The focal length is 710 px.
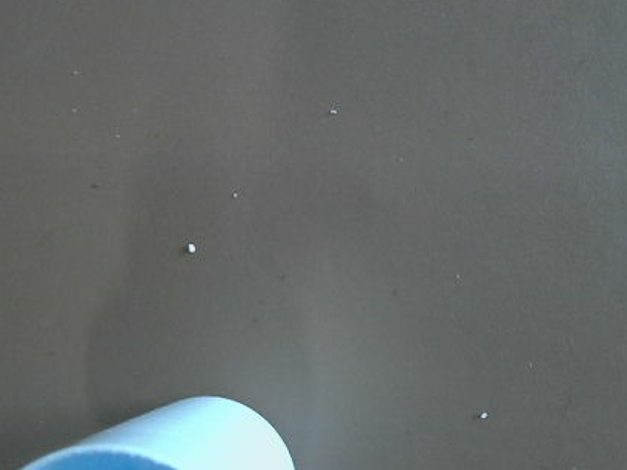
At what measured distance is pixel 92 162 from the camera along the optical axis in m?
0.243

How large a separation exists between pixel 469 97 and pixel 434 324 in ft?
0.241

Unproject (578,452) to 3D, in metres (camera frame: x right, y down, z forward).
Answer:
(0.082, 0.067, 0.228)

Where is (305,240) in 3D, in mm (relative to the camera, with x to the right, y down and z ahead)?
(-3, 2, 236)

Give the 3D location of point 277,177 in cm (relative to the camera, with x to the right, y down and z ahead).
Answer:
(-1.2, -1.9, 23.6)

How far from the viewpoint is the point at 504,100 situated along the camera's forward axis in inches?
8.92

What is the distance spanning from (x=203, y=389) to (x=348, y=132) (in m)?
0.099

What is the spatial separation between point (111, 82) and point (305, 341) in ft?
0.365

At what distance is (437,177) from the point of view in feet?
0.754

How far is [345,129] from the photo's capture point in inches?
9.16

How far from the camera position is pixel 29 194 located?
0.809 feet

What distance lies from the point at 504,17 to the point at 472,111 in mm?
31

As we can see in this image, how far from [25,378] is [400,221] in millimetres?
143

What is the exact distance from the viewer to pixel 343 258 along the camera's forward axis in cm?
23.4

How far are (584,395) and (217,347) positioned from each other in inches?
4.62

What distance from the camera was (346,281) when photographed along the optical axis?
0.769ft

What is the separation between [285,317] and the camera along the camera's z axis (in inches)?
9.35

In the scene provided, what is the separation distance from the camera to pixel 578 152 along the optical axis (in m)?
0.225
